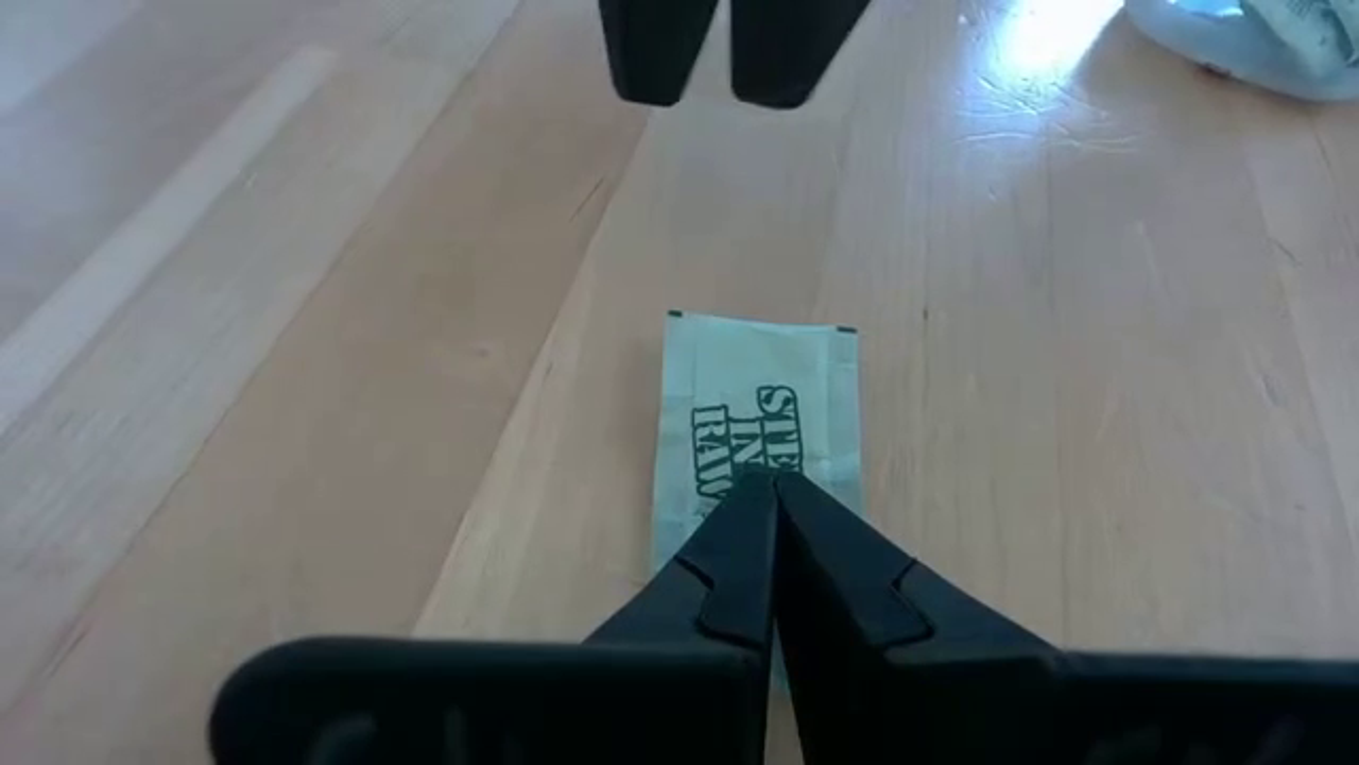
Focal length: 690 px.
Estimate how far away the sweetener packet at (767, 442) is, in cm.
11.0
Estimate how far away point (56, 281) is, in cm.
12.5
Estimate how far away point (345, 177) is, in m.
0.141
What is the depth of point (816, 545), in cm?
8.0
